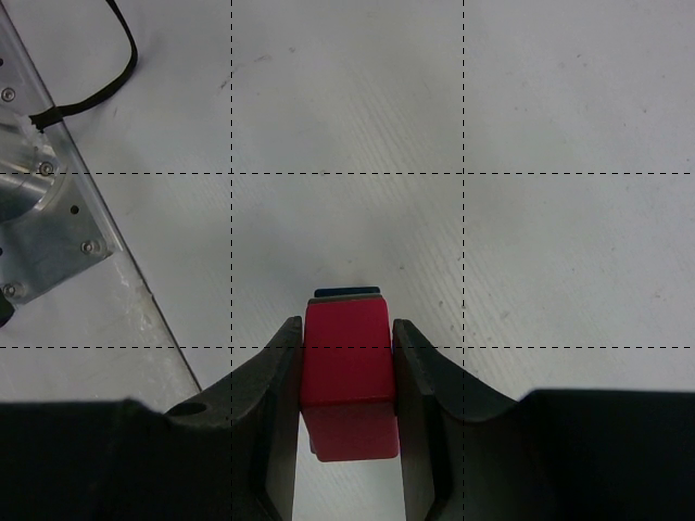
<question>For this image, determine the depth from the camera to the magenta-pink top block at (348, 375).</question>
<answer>I'd say 0.125 m.</answer>
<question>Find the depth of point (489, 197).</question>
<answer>Close to 0.297 m.</answer>
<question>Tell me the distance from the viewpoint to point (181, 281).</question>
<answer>Depth: 0.297 m.</answer>
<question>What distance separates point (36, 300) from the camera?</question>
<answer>Maybe 0.295 m.</answer>
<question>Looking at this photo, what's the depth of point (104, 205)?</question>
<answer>I'd estimate 0.300 m.</answer>
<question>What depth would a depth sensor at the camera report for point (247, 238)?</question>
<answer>Maybe 0.298 m.</answer>
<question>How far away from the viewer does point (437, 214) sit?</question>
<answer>0.297 m or so.</answer>
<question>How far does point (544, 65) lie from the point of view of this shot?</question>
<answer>I'd say 0.301 m.</answer>
